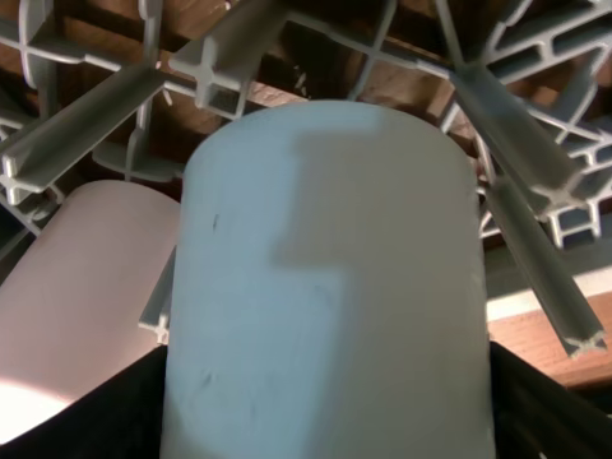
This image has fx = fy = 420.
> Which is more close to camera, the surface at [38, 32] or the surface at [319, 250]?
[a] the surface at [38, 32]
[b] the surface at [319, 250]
[b]
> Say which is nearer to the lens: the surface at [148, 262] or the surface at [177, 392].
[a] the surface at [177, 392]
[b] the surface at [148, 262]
[a]
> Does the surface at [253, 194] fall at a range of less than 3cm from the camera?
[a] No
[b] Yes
[a]
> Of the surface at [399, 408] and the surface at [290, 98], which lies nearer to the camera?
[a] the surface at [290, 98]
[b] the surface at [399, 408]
[b]
